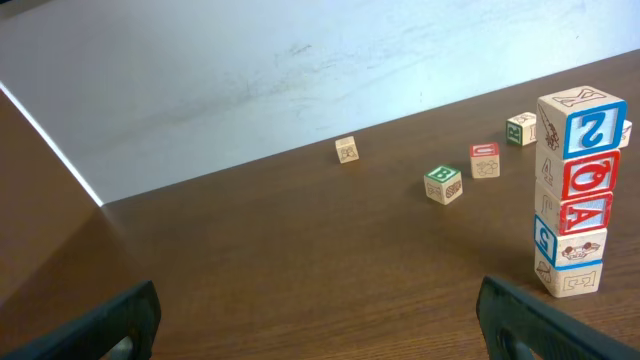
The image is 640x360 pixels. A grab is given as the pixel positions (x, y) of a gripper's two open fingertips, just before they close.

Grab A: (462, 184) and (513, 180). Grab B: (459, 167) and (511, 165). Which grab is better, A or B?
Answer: B

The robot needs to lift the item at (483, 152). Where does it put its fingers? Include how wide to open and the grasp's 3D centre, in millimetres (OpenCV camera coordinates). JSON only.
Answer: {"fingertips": [[462, 169], [509, 165]], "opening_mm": 52, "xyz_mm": [200, -17, 394]}

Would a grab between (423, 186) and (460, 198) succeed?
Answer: Yes

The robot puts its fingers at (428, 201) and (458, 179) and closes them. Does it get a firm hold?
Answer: Yes

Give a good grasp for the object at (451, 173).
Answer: [[419, 183], [471, 198]]

